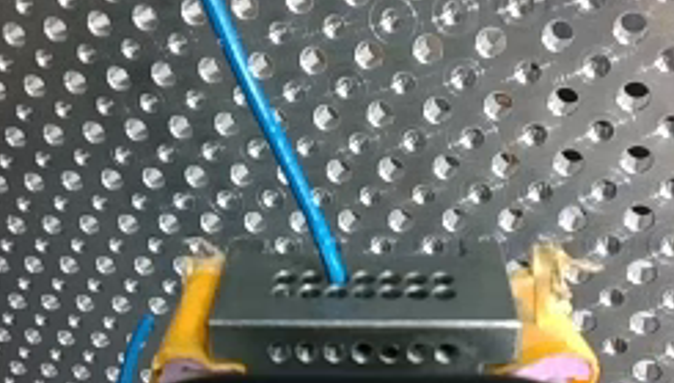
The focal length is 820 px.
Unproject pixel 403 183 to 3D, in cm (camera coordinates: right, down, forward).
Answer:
(2.3, -0.3, 29.0)

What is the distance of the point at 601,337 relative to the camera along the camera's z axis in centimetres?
28.7

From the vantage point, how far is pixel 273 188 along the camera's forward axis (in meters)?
0.312

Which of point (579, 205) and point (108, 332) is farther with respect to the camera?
point (108, 332)

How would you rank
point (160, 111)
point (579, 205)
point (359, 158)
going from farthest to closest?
point (160, 111) → point (359, 158) → point (579, 205)

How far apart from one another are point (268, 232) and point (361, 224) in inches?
1.62

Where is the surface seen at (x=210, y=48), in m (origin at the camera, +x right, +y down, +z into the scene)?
(-0.044, -0.050, 0.294)

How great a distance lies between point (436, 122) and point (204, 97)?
8.7cm

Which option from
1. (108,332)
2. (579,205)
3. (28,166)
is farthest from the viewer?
(108,332)

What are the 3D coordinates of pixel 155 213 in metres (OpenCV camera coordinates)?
(-0.074, 0.009, 0.340)

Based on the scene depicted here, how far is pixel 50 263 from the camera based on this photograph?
0.373 m

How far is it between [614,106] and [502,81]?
0.035 meters

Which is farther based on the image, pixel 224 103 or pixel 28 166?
pixel 28 166

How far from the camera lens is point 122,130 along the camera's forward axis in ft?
1.067

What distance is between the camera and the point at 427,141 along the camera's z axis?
278 mm

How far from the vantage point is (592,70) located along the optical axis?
24.7 cm

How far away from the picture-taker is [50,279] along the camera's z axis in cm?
37.9

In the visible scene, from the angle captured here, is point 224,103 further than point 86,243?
No

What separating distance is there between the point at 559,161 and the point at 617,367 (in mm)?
83

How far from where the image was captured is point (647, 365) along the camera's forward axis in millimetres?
286

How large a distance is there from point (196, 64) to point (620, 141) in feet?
0.484

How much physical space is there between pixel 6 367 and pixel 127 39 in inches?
8.07

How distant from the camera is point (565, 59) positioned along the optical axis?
248mm
